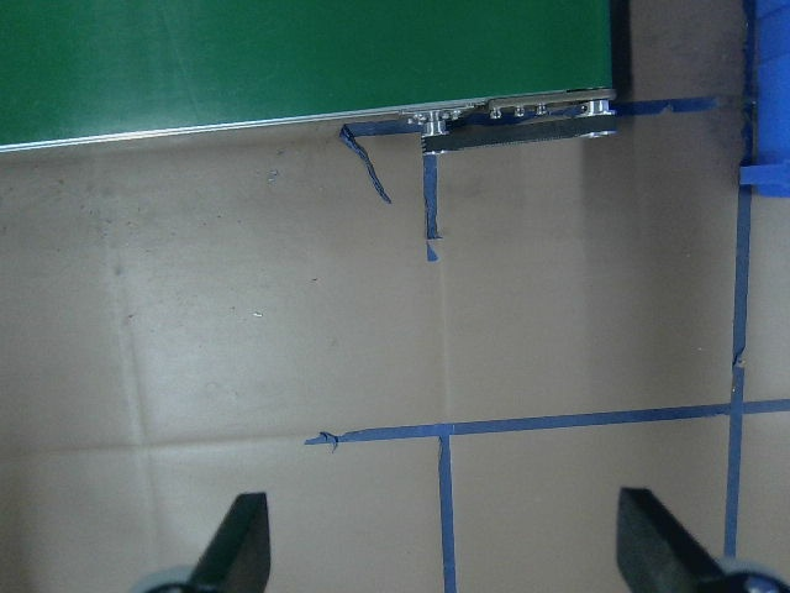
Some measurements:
<question>Would a 0.13 m advance of the TCP along its approach vector fall short of the blue bin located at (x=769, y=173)? True or false?</question>
<answer>true</answer>
<question>Please state the horizontal and vertical adjustment that aligns the gripper's axis with the blue bin. (in m) Use signs: + is left and down.</question>
<answer>-0.242, -0.116</answer>
